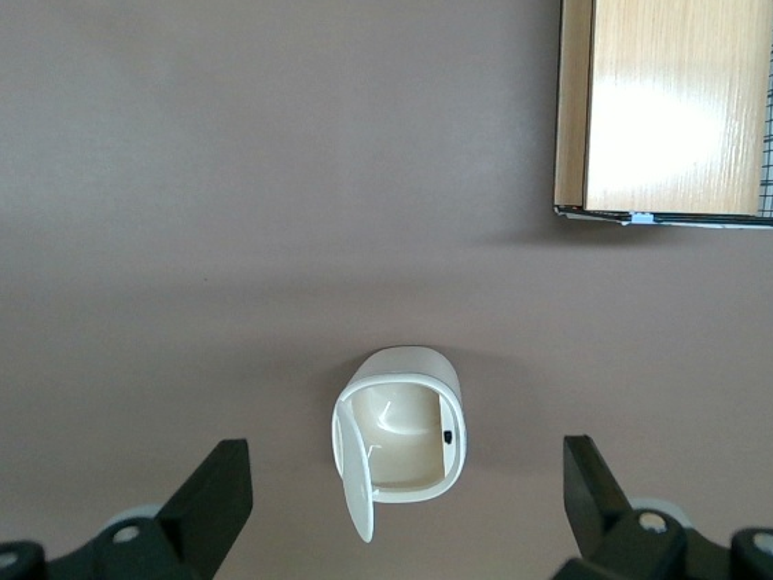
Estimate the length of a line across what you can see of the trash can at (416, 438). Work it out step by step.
True size ≈ 13.3 cm
Endpoints: (334, 450), (465, 432)
Size in pixels = √((465 − 334)² + (450 − 432)²) = 132 px
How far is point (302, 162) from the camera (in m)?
0.637
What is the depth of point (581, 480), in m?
0.116
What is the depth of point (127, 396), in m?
0.667
